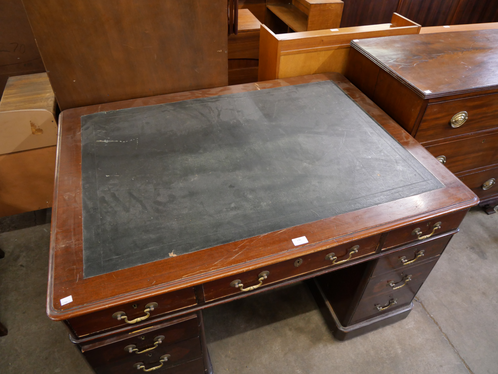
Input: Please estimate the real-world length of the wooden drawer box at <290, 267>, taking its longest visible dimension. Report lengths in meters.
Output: 0.561m
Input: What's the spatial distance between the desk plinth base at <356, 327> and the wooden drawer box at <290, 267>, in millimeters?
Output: 696mm
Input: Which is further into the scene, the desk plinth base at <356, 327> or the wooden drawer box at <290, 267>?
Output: The desk plinth base
